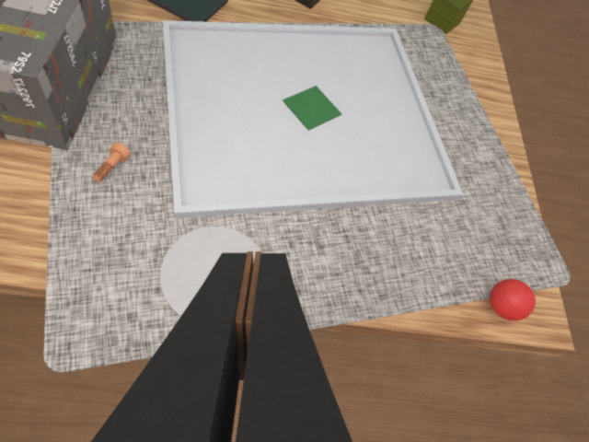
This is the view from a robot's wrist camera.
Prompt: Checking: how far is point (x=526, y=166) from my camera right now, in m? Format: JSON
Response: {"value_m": 0.550}

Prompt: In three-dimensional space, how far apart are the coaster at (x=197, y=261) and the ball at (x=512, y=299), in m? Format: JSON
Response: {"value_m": 0.290}

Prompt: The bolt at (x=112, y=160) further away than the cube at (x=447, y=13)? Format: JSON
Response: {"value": false}

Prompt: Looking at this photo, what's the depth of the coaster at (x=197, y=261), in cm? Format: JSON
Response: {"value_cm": 40.9}

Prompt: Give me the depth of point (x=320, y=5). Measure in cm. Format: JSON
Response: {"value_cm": 63.2}

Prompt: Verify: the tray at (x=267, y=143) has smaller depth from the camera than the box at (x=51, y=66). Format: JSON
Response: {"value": false}

